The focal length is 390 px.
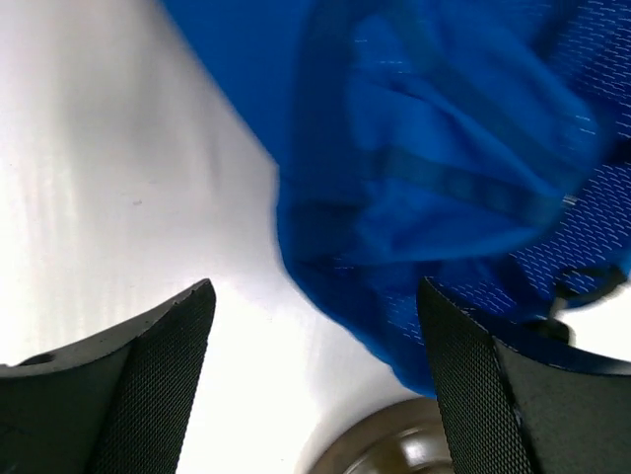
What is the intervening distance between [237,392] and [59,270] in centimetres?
10.6

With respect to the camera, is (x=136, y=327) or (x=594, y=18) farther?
(x=594, y=18)

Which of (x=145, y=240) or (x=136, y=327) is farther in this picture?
(x=145, y=240)

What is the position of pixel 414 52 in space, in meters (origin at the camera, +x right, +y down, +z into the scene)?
(0.043, -0.083, 0.171)

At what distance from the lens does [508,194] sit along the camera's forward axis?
166 mm

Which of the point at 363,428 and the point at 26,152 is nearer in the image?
the point at 26,152

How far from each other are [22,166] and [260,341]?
13.0cm

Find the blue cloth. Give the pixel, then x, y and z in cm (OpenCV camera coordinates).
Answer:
[434,167], at (5.1, -3.2, 16.9)

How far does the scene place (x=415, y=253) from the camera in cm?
17.5

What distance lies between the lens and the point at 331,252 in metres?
0.157

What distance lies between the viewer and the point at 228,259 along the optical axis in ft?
0.604

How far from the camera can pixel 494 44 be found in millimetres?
167

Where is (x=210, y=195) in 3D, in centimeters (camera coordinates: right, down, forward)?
(-4.9, -2.0, 17.3)

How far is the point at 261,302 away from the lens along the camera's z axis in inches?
7.70

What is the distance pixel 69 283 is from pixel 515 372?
0.175 m

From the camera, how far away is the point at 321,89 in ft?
0.526

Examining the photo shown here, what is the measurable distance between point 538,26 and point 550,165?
75 millimetres

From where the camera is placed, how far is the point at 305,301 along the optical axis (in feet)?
0.664
